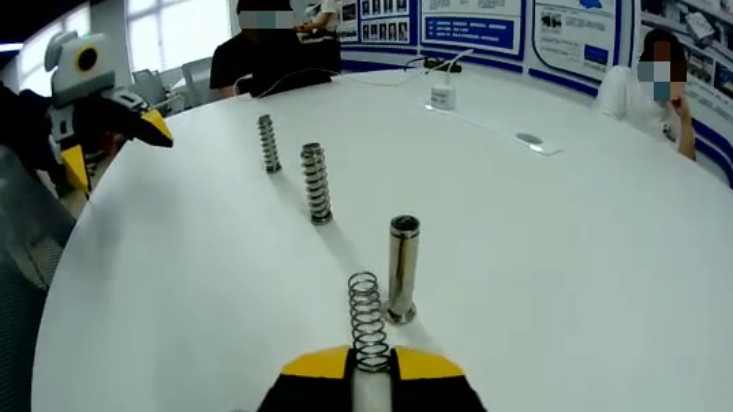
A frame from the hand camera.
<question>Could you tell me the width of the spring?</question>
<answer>17 millimetres</answer>
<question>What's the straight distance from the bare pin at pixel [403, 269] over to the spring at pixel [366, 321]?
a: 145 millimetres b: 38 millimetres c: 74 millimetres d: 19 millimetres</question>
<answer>b</answer>
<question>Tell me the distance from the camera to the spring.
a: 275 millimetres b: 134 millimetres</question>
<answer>b</answer>
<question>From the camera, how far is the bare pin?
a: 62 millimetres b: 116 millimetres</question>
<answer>b</answer>
